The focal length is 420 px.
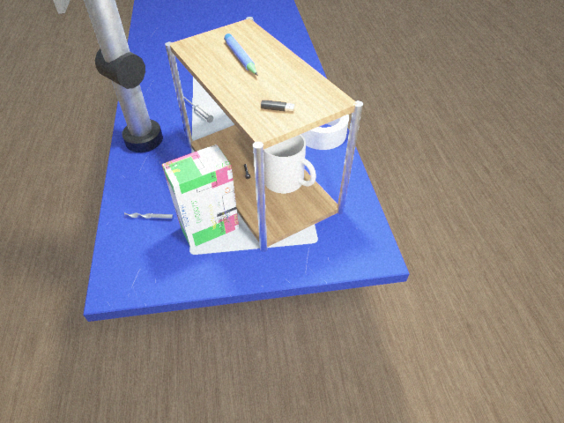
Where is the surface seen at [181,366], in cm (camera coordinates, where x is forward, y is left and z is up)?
(127.9, 31.6, -48.4)

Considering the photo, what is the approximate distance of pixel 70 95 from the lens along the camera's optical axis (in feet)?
7.317

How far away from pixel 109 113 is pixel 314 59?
137.1cm

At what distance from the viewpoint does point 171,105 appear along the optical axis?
105.2 cm

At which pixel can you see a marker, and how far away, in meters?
(240, 53), 0.701 meters

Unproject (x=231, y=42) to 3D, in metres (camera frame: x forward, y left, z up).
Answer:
(0.725, 0.089, 0.296)

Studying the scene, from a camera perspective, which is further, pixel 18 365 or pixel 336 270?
pixel 18 365

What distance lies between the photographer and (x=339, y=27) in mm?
2671

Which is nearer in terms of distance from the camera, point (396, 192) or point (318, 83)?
point (318, 83)

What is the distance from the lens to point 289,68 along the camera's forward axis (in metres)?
0.696

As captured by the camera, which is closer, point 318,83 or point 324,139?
point 318,83

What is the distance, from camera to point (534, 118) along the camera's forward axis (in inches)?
81.19

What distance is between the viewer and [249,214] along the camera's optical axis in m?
0.799

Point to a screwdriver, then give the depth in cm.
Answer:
(202, 112), 99.8 cm

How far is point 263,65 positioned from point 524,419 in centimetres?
118.8

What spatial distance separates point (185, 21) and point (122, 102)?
63.6 cm

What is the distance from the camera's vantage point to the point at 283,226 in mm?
781

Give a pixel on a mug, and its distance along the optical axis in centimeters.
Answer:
[286, 168], 78.3 centimeters

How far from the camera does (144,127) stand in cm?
90.6

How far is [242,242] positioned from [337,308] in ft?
2.440
